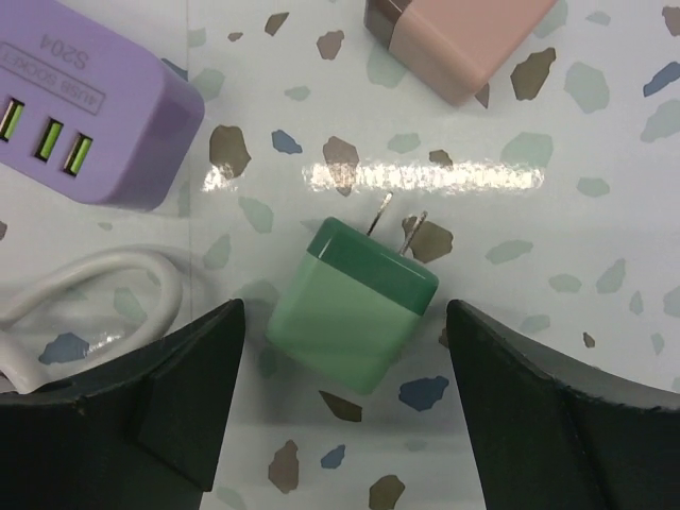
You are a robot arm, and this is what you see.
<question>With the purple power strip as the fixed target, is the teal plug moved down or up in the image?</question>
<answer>up</answer>
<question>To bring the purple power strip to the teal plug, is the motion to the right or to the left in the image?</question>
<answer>right</answer>
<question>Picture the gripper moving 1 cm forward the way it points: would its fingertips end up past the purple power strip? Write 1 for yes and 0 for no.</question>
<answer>0</answer>
